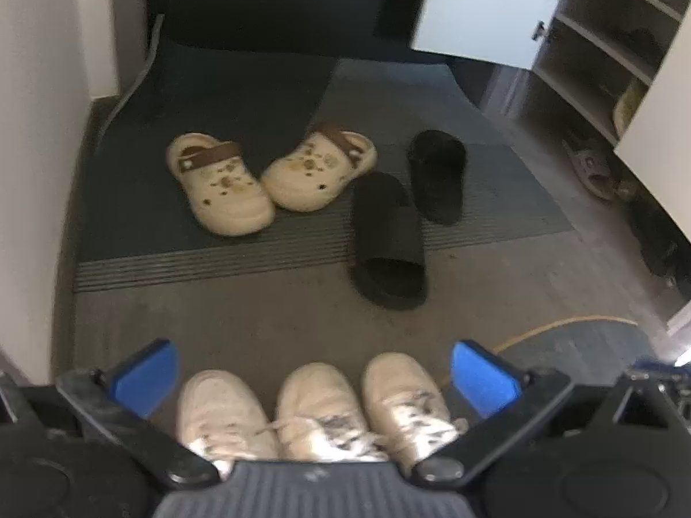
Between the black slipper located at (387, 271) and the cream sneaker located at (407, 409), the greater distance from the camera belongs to the black slipper.
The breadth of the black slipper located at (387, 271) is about 109 mm.
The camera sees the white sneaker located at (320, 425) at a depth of 451 mm.
